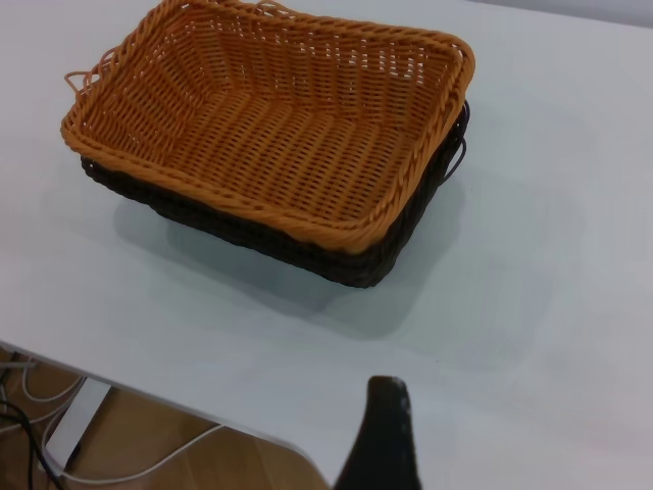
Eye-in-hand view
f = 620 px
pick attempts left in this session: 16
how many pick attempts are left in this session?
there are 16 pick attempts left.
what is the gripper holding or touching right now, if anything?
nothing
please estimate depth for the brown basket at column 275, row 123
Measure in inches.
24
Tell me the distance between the brown basket at column 275, row 123 and pixel column 60, row 405. Measure in inches.
39
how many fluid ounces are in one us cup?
8 fluid ounces
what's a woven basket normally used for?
holding or carrying things
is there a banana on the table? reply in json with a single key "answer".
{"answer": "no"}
